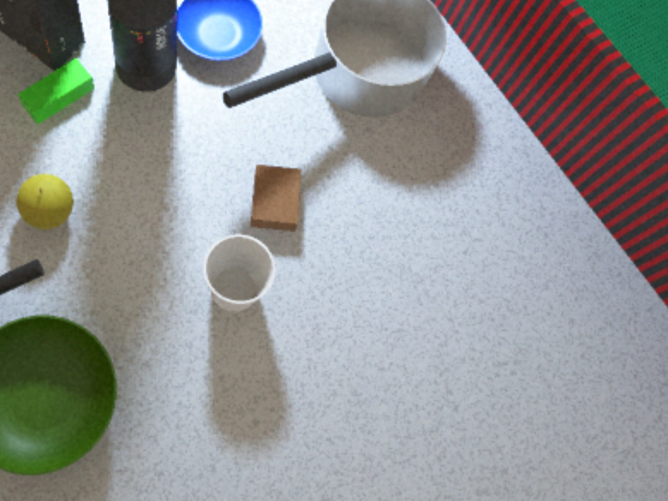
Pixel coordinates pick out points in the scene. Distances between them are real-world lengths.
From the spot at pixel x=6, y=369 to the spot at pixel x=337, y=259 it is 44.3 centimeters.
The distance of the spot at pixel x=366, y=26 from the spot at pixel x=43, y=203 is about 54.6 centimeters.
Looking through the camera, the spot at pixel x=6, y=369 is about 93.7 centimeters away.
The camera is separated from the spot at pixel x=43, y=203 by 95.4 centimeters.
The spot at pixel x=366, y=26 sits 119.4 centimeters from the camera.
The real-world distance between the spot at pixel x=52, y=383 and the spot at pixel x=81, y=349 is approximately 5.5 centimeters.
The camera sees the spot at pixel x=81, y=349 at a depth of 95.1 centimeters.
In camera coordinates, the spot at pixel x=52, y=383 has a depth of 94.8 centimeters.
